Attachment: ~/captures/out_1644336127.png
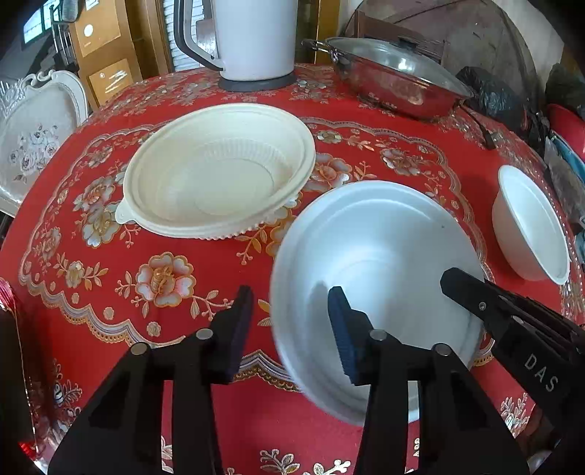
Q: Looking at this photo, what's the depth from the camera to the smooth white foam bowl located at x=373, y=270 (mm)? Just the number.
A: 143
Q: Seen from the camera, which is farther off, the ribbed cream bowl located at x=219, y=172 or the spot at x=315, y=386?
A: ribbed cream bowl located at x=219, y=172
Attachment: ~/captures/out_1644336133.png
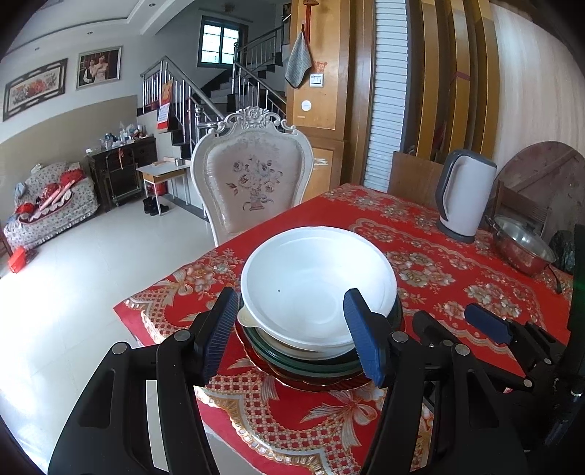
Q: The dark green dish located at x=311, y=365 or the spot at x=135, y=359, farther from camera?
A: dark green dish located at x=311, y=365
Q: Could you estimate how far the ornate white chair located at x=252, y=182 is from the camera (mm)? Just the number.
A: 843
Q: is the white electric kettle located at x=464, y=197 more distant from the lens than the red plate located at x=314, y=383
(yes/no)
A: Yes.
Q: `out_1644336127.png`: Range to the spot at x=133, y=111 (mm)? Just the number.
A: 291
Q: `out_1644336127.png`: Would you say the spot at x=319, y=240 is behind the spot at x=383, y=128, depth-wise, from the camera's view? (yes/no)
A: No.
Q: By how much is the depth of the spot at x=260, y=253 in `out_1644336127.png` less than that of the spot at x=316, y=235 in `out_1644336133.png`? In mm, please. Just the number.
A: 104
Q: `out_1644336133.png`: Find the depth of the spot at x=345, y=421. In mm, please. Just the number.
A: 172
